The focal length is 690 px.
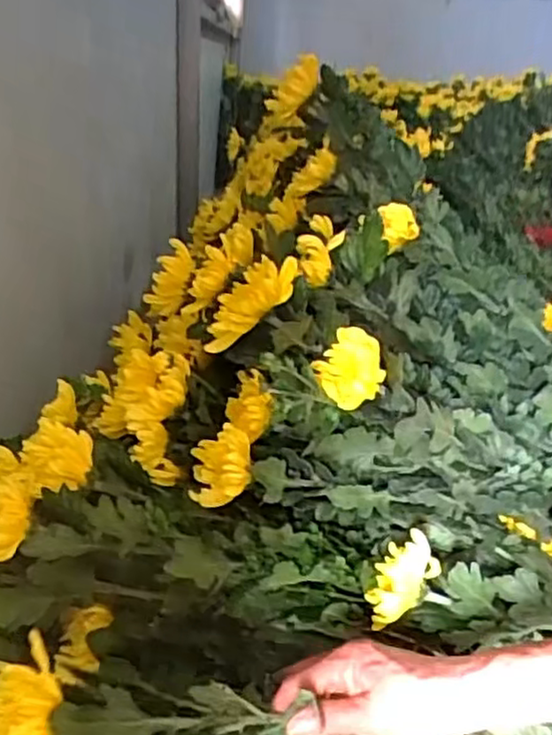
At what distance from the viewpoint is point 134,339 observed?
850 millimetres

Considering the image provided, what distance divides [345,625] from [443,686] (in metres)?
0.15

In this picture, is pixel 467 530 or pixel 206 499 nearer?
pixel 206 499

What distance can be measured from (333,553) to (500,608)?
13.5cm

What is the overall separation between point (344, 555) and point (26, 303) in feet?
4.15

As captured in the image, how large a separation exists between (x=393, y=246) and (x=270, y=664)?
1.303ft

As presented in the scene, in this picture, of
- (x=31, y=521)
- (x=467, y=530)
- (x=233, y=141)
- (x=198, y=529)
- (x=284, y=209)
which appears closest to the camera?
(x=31, y=521)

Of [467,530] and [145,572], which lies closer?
[145,572]

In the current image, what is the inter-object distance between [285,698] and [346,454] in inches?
8.27

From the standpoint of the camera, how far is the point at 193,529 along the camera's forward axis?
54.3cm

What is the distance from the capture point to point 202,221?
1.21m

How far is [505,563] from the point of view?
62.7cm

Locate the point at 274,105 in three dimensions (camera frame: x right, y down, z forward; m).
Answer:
(-0.002, -0.267, 0.709)

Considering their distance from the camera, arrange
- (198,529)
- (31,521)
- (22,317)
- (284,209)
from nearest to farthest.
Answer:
(31,521) < (198,529) < (284,209) < (22,317)

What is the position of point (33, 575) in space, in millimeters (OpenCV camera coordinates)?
(-171, 147, 477)

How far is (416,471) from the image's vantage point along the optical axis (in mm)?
629

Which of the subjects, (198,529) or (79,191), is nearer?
(198,529)

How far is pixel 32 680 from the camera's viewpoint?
357 millimetres

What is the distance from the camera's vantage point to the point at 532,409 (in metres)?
0.69

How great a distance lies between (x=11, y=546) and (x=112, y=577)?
101 millimetres

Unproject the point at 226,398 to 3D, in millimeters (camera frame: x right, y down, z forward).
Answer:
(-45, 29, 629)

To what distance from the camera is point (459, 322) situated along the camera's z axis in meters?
0.69

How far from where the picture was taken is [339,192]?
0.76 metres
